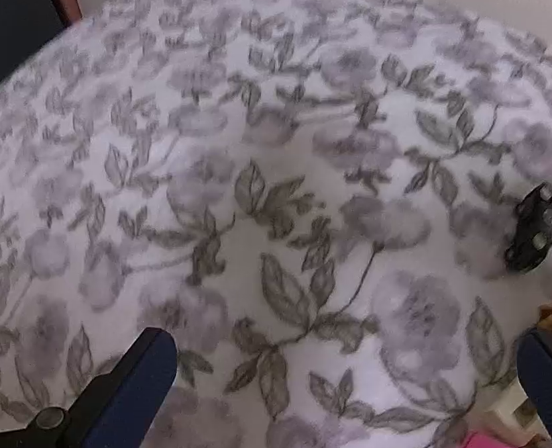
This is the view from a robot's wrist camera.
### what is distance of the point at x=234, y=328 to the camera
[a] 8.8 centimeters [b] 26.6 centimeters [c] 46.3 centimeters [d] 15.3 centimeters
[b] 26.6 centimeters

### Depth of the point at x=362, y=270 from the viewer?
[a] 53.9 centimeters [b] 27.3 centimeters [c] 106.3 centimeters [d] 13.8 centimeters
[b] 27.3 centimeters

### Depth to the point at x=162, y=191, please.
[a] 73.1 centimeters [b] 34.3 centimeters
[b] 34.3 centimeters

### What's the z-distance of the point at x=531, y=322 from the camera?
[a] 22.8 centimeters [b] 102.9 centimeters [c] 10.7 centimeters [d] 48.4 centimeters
[a] 22.8 centimeters

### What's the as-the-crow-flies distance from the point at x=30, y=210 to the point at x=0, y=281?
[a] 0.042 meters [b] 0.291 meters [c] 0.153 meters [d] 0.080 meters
[d] 0.080 meters

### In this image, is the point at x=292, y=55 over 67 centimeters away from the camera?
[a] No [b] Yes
[a] No

